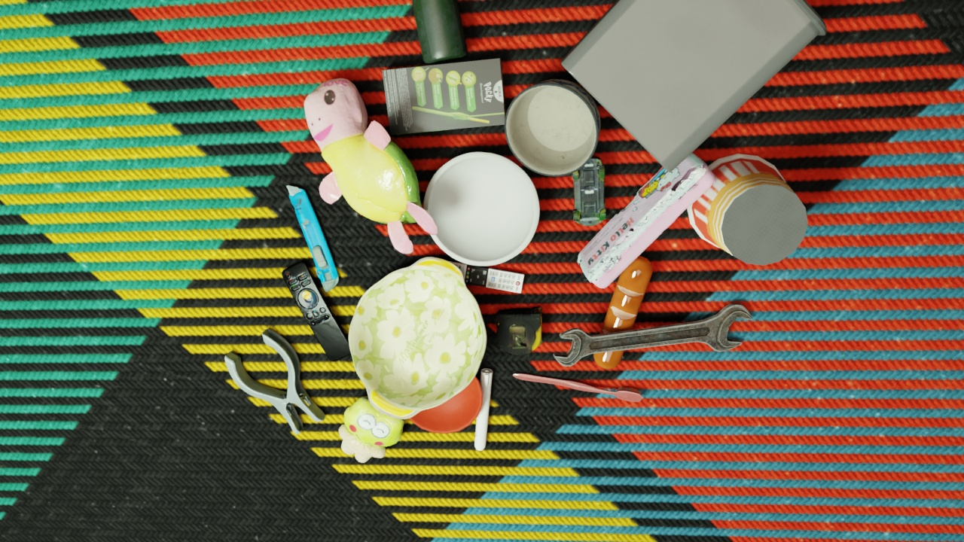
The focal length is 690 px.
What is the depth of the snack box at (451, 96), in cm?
87.1
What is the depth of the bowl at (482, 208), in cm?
90.2
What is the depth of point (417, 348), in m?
0.910
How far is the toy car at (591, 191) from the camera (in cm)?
88.6
